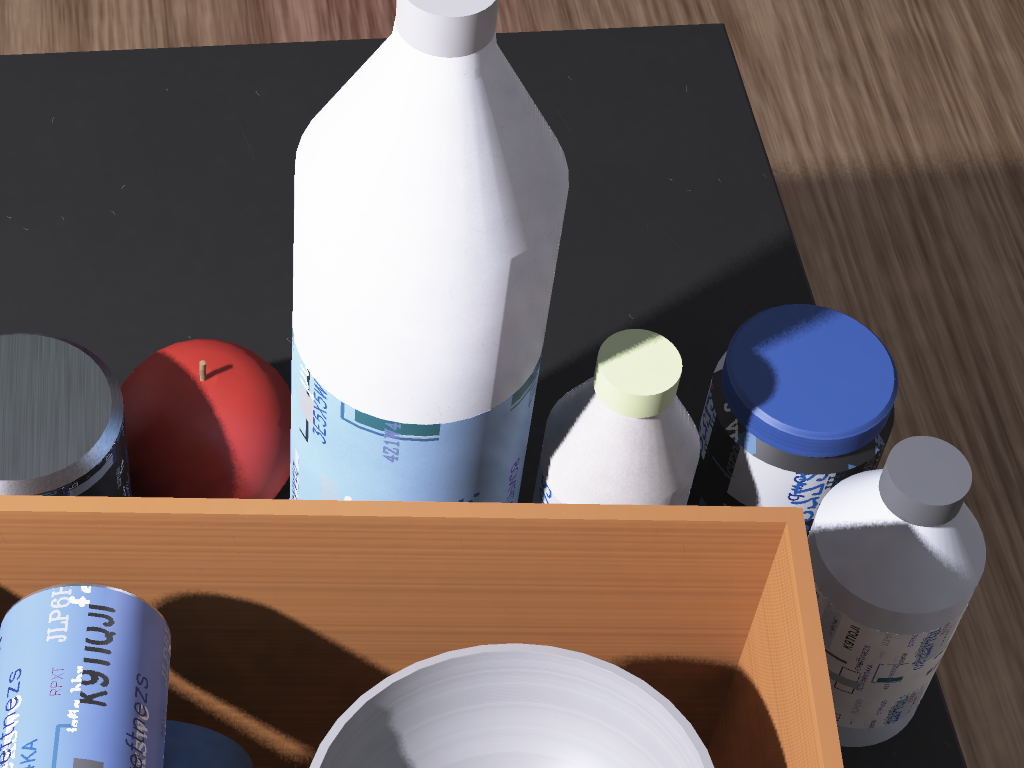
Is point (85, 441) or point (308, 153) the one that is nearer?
point (308, 153)

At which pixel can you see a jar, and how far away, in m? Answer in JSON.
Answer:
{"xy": [794, 410], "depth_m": 0.781}

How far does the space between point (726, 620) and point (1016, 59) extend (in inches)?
57.48

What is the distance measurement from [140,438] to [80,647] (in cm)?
19.5

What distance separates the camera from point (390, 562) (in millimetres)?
684

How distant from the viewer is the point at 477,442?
0.723m

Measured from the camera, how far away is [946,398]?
178.5cm

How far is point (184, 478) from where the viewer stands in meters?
0.809

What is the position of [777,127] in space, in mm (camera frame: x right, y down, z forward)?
(250, -241, 1971)

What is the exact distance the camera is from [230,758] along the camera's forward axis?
2.221 ft

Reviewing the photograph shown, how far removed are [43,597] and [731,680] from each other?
25.4 cm

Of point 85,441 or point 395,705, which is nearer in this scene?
point 395,705

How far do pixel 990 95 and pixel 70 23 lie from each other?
0.882 meters

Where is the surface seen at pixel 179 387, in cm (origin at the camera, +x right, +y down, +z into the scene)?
(-12.9, 0.1, 81.3)

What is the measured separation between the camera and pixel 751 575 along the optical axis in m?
0.700

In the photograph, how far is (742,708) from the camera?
29.00 inches

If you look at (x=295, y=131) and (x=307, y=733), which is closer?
(x=307, y=733)

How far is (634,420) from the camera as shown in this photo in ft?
2.431
